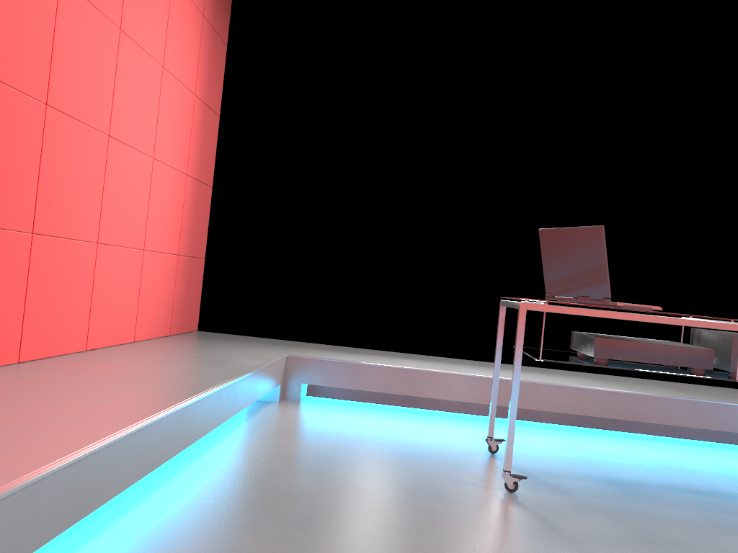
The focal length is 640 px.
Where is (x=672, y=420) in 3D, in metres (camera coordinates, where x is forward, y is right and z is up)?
(3.41, 1.62, -0.77)

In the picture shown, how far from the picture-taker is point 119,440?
1.57 meters

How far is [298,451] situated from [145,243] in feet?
5.21

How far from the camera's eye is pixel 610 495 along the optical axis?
2357mm

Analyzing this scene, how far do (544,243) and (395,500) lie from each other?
3.81ft

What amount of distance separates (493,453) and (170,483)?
55.7 inches

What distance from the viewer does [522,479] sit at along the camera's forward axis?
7.36 ft

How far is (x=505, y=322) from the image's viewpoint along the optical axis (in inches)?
168

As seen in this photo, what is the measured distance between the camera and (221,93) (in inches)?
175

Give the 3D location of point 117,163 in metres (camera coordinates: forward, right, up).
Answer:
(3.06, -1.21, 0.54)

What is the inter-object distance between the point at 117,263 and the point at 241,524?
1838mm

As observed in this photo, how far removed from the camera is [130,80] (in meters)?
3.11

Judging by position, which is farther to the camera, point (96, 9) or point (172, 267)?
point (172, 267)

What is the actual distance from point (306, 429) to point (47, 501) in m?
1.70

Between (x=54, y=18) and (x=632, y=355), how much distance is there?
2.55 meters

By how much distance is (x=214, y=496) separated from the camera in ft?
6.33

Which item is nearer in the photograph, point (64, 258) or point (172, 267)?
point (64, 258)

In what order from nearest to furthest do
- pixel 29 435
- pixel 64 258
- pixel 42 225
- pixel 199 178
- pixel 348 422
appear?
pixel 29 435 < pixel 42 225 < pixel 64 258 < pixel 348 422 < pixel 199 178

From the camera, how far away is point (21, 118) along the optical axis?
2.32 metres

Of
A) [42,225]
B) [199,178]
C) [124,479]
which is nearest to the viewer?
[124,479]

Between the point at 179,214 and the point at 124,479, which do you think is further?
the point at 179,214

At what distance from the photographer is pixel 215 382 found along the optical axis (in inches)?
96.7

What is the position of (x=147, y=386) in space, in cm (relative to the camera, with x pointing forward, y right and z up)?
(225, -78, -39)
